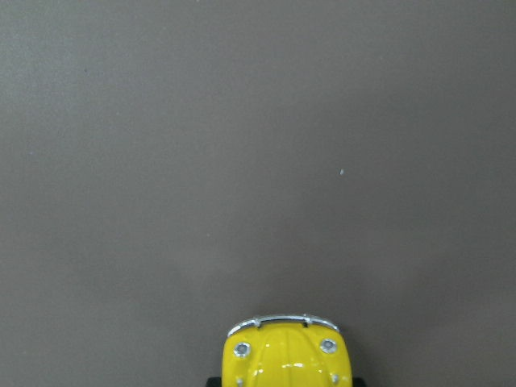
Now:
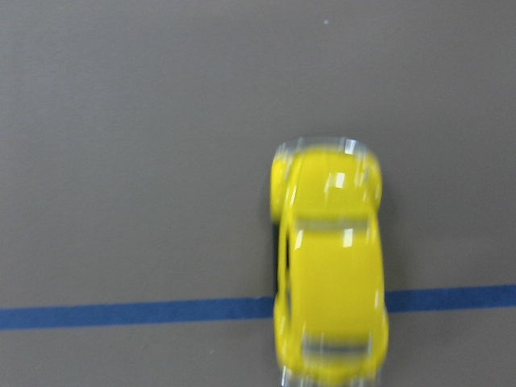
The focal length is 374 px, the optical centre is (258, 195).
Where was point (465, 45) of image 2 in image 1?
[480, 185]
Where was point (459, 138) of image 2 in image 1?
[468, 298]
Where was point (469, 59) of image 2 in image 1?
[484, 202]
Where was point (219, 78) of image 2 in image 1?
[188, 229]
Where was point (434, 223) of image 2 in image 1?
out of view
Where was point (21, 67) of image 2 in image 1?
out of view
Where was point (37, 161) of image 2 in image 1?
out of view
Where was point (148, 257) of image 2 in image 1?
out of view
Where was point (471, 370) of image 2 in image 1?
out of view
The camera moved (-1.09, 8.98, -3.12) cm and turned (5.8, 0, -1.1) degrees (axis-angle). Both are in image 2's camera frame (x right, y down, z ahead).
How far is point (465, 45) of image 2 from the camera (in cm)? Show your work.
Same point in image 1: (480, 185)
Lens distortion: small
Corrected for the turn = (480, 185) rotated by (-5.8, 0, 1.1) degrees = (480, 227)
Disparity in y = 227 - 45 = 182 px
Pixels from centre = 227 - 195 = 32 px
Depth = (focal length * move down - pixels from centre * move ahead) / disparity = (374 * 8.98 - 32 * (-3.12)) / 182 = (3358.52 - (-99.84)) / 182 = 3458.36 / 182 = 19.0 cm
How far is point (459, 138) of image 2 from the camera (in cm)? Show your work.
Same point in image 1: (468, 298)
Lens distortion: small
Corrected for the turn = (468, 298) rotated by (-5.8, 0, 1.1) degrees = (473, 344)
Disparity in y = 344 - 138 = 206 px
Pixels from centre = 344 - 195 = 149 px
Depth = (focal length * move down - pixels from centre * move ahead) / disparity = (374 * 8.98 - 149 * (-3.12)) / 206 = (3358.52 - (-464.88)) / 206 = 3823.4 / 206 = 18.6 cm
